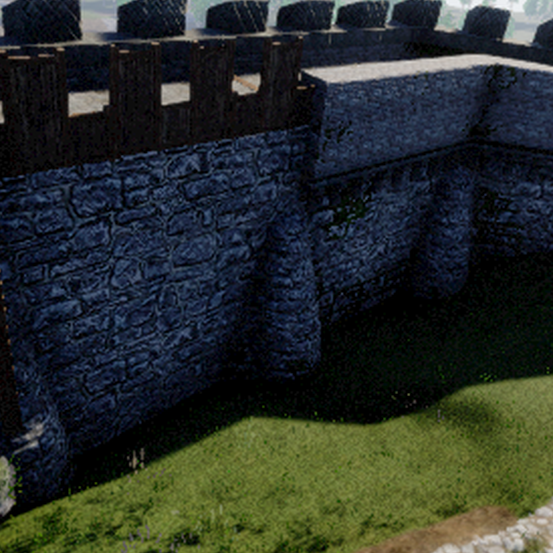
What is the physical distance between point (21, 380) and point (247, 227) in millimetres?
6912

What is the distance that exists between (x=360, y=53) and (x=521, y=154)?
6.80 meters

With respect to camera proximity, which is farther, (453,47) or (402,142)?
(453,47)

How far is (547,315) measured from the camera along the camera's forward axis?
22.2 m

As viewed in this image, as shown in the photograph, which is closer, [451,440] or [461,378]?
[451,440]

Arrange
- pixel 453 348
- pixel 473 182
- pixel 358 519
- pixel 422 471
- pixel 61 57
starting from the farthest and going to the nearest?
pixel 473 182, pixel 453 348, pixel 422 471, pixel 358 519, pixel 61 57

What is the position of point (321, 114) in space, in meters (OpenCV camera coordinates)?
(1.24, -4.19, 17.02)

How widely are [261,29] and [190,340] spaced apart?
9.52m

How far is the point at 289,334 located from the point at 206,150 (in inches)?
247

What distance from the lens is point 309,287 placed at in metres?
19.2

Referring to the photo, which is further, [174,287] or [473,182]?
[473,182]

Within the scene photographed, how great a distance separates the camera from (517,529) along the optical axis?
44.1ft

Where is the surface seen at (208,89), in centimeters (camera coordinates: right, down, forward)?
(-143, -409, 1476)

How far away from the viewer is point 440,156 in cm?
2208

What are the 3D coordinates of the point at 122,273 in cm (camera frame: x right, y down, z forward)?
(-356, -4, 1556)

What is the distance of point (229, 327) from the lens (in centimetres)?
1925

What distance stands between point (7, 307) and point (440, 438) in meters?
11.3

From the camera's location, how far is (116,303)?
1587cm

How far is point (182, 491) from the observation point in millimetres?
15364

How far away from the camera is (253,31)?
19.8m

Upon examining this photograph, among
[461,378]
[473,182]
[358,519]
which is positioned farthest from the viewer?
[473,182]

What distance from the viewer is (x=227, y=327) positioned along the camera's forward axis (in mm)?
19187

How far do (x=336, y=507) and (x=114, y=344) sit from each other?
6.77 metres
